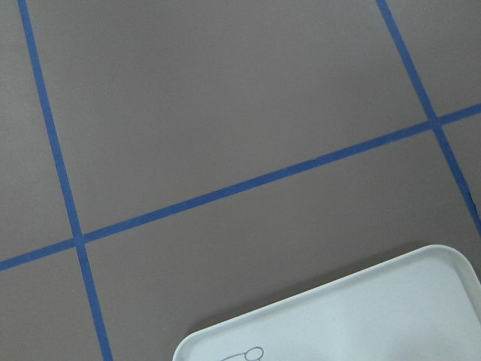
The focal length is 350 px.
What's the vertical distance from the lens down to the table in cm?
around 37.0 centimeters
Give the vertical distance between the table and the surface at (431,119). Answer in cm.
around 0.0 centimeters
